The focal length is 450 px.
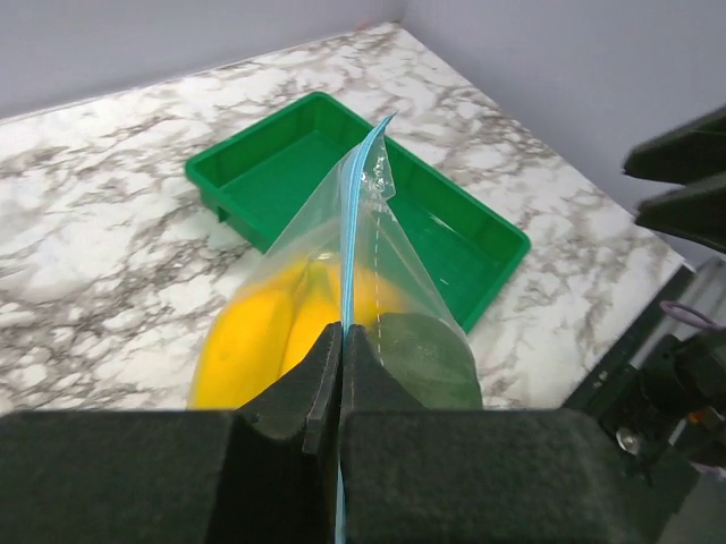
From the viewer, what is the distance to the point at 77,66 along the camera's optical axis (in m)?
0.589

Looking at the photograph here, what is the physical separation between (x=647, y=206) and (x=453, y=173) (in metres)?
0.522

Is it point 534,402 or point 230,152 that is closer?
point 534,402

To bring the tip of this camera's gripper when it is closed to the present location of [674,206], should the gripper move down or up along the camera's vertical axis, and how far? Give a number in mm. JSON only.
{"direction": "up", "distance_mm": 49}

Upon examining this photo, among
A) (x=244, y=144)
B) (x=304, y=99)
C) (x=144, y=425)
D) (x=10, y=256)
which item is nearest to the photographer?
(x=144, y=425)

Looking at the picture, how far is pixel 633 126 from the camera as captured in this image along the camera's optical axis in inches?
27.79

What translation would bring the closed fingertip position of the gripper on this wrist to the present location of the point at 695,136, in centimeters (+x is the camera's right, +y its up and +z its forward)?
(16.2, 8.5, 5.8)

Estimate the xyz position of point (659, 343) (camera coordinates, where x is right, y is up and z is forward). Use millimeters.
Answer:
(398, -90, 598)

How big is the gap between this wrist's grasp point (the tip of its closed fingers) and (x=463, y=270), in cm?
46.5

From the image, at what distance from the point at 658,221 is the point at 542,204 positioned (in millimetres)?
540

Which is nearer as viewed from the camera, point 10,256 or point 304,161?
point 10,256

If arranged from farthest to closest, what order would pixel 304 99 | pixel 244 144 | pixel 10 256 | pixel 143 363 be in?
pixel 304 99, pixel 244 144, pixel 10 256, pixel 143 363

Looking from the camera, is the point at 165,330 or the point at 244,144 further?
the point at 244,144

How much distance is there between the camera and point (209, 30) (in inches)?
26.51

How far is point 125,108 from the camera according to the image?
0.623 m

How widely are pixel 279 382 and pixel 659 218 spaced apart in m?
0.184

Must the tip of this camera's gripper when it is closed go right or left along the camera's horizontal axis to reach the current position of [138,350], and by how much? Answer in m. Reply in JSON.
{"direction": "left", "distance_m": 0.224}

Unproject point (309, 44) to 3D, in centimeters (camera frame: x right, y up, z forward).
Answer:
(-10.5, 42.5, 80.6)

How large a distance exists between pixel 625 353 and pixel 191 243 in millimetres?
570

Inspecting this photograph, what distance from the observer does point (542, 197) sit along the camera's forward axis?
71.3 cm

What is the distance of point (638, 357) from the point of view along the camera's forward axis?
58.0cm

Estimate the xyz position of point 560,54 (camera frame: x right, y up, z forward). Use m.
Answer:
(0.325, 0.372, 0.736)

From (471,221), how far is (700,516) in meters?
0.420

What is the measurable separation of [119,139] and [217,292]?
0.273 metres

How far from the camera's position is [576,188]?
0.745 meters

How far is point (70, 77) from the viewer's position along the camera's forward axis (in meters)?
0.593

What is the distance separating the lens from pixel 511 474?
30 millimetres
